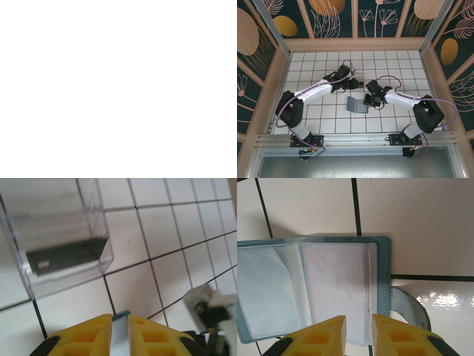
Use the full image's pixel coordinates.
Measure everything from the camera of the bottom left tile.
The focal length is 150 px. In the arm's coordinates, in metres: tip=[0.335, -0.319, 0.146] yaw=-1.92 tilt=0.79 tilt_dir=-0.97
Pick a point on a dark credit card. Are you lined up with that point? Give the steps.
Dark credit card: at (67, 257)
Going straight down, the gripper lands at: (73, 304)
Offset right in the picture ≈ -0.018 m
Offset up in the picture ≈ 0.057 m
Picture right, in the arm's axes = (cos(yaw), sin(yaw)) = (cos(-1.92), sin(-1.92)) = (-0.342, -0.940)
Picture up, in the arm's axes = (-sin(yaw), cos(yaw)) = (0.940, -0.342)
Move = offset right × picture right + offset up × picture up = -0.018 × (-0.342, -0.940) + 0.057 × (0.940, -0.342) = (0.060, -0.003) m
Target = tip + move = (0.335, -0.319) + (0.060, -0.003) = (0.395, -0.322) m
Length of the move = √(0.060² + (-0.003)²) = 0.060 m
Lined up (within 0.02 m)? 0.060 ≥ 0.02, so no
